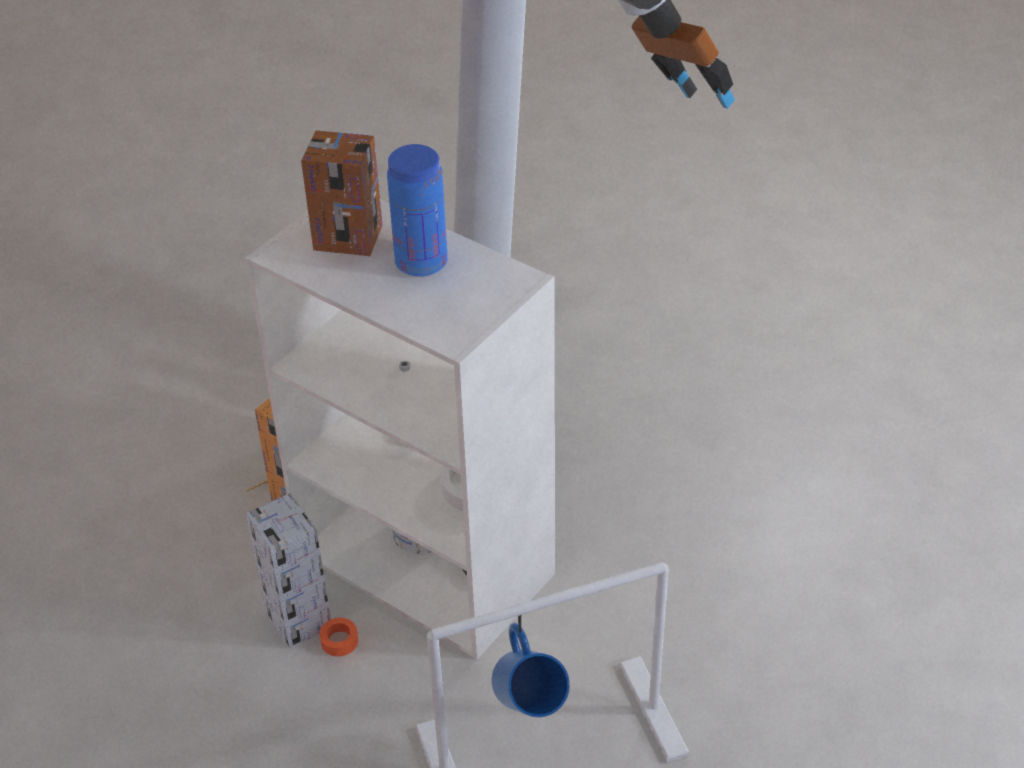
Is point (x=312, y=569) more in the foreground than the jar near (x=417, y=210)?
no
Is point (x=386, y=575) or is the box near (x=342, y=192) the farther one from the camera?
Point (x=386, y=575), by depth.
Distance from camera to point (x=578, y=36) minus distance to point (x=280, y=614): what is it (m)?
It's 1.15m farther away.
Checking: how far is point (x=511, y=273) from my camera right now (m)?
Roughly 1.89m from the viewpoint.
